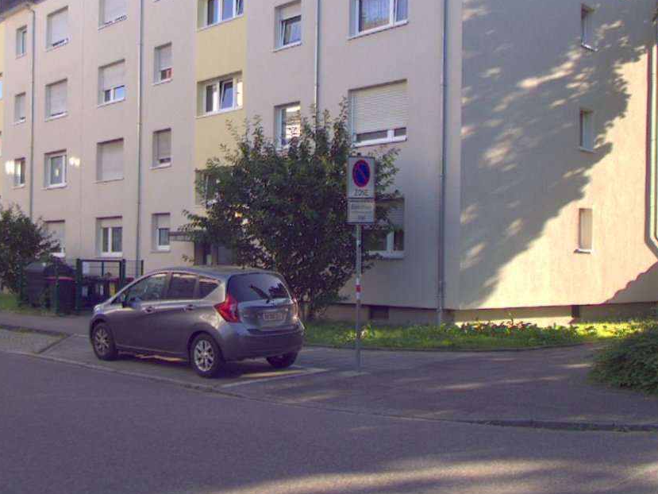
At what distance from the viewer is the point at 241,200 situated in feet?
55.2

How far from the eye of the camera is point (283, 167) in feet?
55.9

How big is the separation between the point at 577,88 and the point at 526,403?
1534 centimetres

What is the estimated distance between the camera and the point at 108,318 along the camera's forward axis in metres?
12.5

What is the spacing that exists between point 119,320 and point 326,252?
5777 mm

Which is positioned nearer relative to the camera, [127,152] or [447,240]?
[447,240]

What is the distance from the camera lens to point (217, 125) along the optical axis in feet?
78.9

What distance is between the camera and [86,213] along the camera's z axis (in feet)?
94.3

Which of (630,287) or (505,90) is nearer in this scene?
(505,90)

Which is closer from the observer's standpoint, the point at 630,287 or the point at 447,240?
the point at 447,240

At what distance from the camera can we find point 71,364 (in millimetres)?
11993

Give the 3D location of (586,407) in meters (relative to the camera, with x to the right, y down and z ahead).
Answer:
(2.77, 1.71, 9.38)

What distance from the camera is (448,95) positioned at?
747 inches

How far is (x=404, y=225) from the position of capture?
65.6 ft

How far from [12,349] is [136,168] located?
44.6 feet

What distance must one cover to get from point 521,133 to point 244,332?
40.0 ft

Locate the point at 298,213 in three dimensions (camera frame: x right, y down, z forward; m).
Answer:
(-0.68, -0.68, 16.74)

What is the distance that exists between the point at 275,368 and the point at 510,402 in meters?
3.47

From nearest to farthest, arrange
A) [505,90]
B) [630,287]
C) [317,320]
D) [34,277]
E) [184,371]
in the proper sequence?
[184,371] → [317,320] → [505,90] → [34,277] → [630,287]

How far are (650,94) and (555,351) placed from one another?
1465 centimetres

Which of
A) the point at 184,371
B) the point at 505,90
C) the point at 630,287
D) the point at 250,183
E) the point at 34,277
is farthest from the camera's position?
the point at 630,287

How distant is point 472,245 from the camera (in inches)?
747

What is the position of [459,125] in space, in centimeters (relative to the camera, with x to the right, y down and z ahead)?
(284, -265, 1884)
